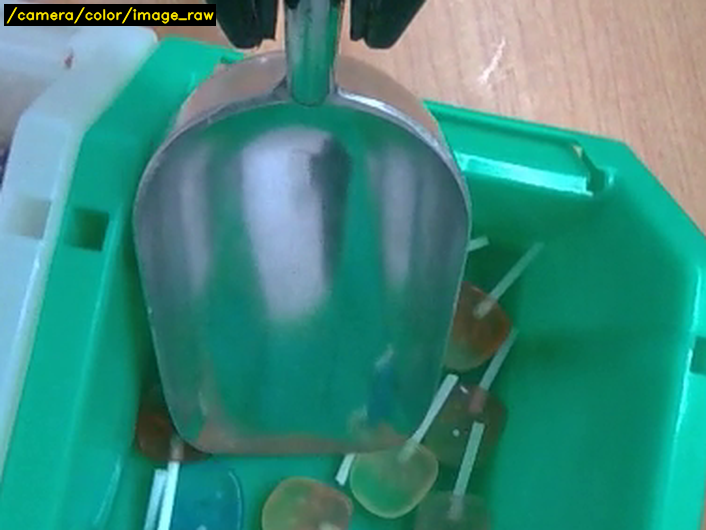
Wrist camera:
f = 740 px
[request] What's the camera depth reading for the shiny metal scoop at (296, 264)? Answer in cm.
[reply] 11.6 cm
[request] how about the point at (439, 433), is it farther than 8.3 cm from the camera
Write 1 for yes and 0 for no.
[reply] 1
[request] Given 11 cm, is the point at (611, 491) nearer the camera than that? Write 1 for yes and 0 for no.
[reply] 0
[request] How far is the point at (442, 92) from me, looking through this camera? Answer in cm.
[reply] 21.7 cm
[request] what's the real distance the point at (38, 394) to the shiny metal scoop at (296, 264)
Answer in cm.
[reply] 4.7 cm
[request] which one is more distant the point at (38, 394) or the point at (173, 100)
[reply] The point at (173, 100)
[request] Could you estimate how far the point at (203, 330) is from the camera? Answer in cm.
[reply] 12.2 cm
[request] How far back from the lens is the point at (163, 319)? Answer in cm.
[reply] 12.4 cm
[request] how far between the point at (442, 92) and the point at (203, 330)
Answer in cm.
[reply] 12.4 cm
